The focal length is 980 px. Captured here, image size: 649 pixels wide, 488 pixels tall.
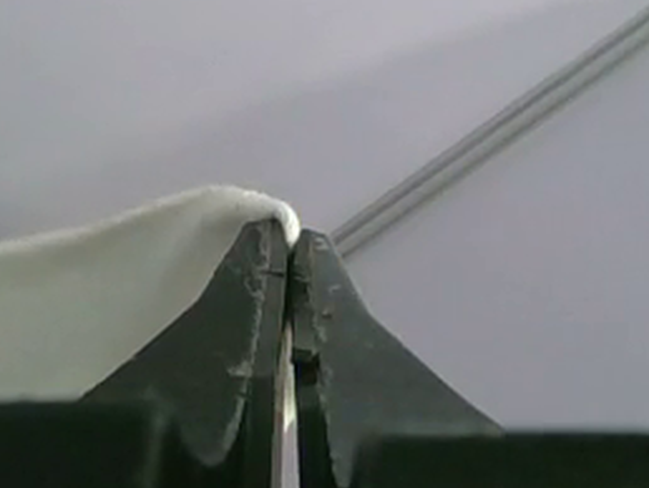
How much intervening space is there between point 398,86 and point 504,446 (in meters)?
1.08

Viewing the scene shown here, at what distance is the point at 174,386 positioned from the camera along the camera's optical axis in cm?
8.8

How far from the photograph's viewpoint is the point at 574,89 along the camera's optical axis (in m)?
1.18

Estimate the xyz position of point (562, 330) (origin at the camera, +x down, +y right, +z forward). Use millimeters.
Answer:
(92, 257, 1085)

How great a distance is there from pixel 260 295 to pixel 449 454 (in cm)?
8.1

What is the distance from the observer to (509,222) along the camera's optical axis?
1163 mm

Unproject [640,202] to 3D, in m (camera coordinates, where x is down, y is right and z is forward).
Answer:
(-0.048, 0.351, 1.098)

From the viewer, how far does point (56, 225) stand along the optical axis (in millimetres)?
1076

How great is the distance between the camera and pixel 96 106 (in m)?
0.96

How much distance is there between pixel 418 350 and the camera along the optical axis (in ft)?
3.80

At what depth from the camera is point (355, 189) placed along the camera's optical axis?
1210 mm

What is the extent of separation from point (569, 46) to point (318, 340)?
110.7 cm

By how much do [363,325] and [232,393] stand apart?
23 millimetres

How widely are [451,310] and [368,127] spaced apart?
0.23 meters

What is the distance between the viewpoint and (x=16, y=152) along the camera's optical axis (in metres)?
0.97

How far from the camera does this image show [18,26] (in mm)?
856

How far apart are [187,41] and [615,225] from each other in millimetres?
515

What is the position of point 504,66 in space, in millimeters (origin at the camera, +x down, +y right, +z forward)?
(-207, 209, 1129)
